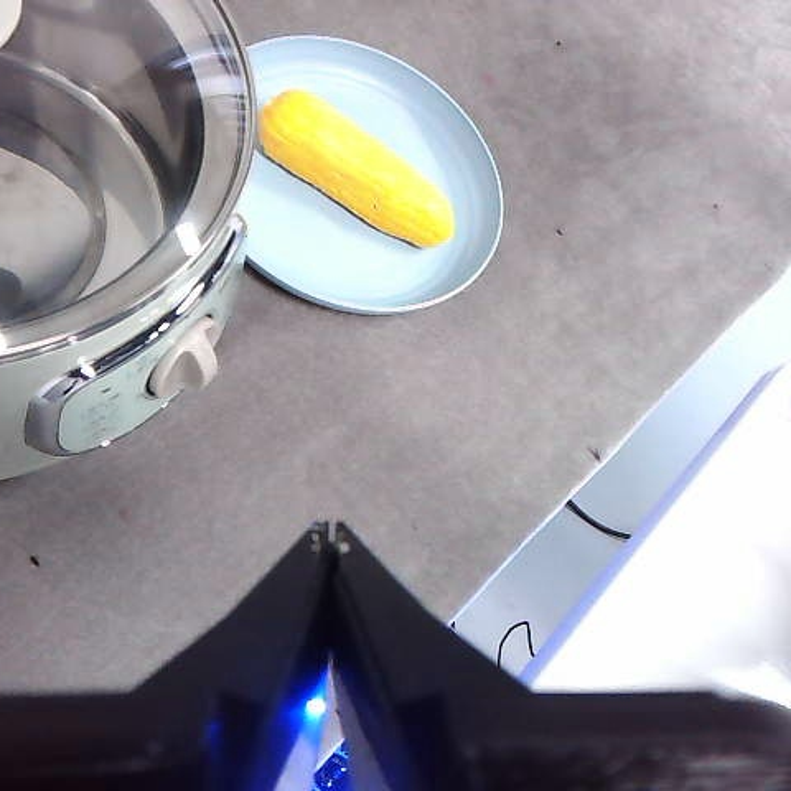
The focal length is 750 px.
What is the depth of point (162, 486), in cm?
36.8
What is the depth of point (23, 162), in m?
0.358
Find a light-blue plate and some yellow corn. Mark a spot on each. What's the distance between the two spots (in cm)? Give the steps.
Light-blue plate: pixel (307, 243), depth ≈ 44.4 cm
Yellow corn: pixel (307, 135), depth ≈ 43.2 cm
Gap in the image plane ≈ 5.9 cm
Depth gap = 44.4 - 43.2 = 1.2 cm
Total distance = sqrt(gap in the image plane^2 + depth gap^2) = sqrt(5.9^2 + 1.2^2) = 6.0 cm
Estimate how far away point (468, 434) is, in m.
0.432
